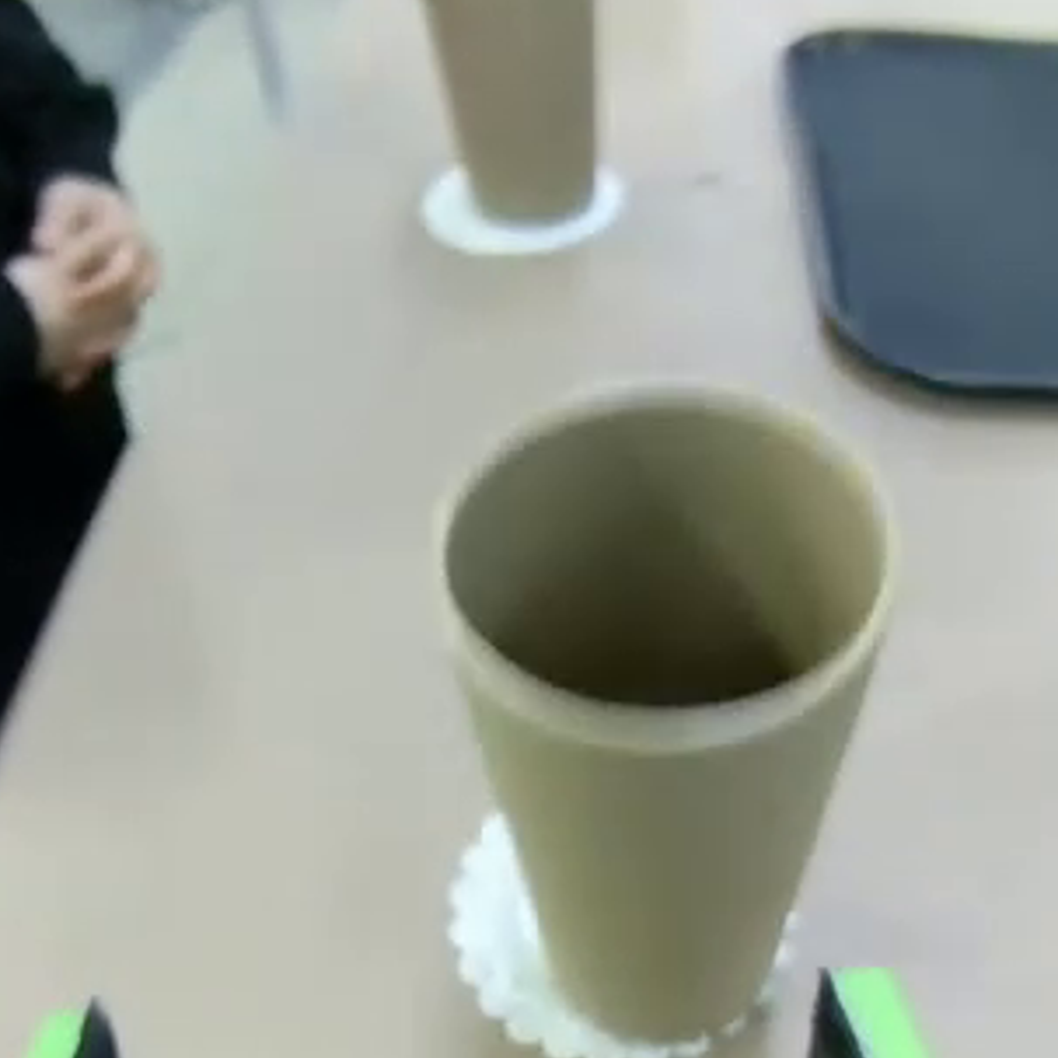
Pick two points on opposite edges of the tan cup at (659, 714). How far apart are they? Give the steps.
Physical size ≈ 6.8 cm
Edge pixels: (473, 714), (853, 714)
Size in pixels = 853 - 473 = 380 px
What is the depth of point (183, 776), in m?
0.415
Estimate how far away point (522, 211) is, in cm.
58.3
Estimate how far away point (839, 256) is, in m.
0.536
